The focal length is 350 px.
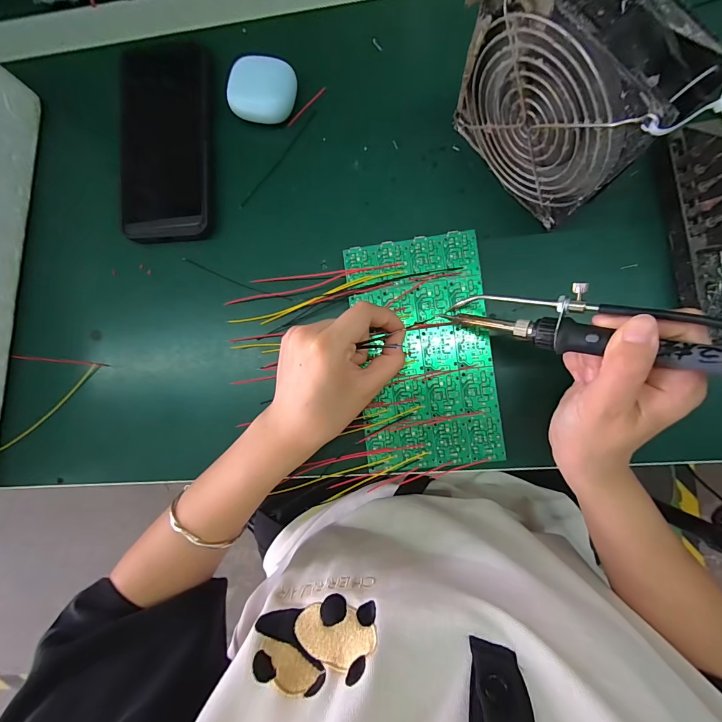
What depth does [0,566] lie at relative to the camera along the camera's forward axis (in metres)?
1.270

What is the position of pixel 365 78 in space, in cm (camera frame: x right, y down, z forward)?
(0.3, -23.7, 29.2)

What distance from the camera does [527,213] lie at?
0.273 m

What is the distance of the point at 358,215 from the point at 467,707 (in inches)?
12.19

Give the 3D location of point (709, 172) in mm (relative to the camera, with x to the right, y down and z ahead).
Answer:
(234, -126, 233)

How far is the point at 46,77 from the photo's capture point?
0.313 metres

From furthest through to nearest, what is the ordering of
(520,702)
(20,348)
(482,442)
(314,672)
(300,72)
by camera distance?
(20,348), (300,72), (482,442), (314,672), (520,702)

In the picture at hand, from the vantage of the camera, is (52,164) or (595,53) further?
(52,164)

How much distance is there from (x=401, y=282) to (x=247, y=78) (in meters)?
0.207

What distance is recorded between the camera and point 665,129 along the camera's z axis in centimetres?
15.9

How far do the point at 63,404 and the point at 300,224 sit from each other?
26.7 cm

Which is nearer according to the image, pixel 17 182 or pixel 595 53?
pixel 595 53

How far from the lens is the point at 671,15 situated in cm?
15.5

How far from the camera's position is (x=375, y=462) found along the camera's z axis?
0.266 metres

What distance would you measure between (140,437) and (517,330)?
326 millimetres

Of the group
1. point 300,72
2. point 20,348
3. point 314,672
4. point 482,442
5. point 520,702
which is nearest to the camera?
point 520,702

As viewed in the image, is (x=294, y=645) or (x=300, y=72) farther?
(x=300, y=72)

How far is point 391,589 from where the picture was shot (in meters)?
0.204

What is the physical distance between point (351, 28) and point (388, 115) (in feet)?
0.272

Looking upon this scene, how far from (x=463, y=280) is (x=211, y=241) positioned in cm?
21.5

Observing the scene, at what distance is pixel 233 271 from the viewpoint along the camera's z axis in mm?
297

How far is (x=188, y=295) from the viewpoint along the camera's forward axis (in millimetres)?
300

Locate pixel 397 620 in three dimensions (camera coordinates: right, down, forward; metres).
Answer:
(0.019, 0.133, 0.178)
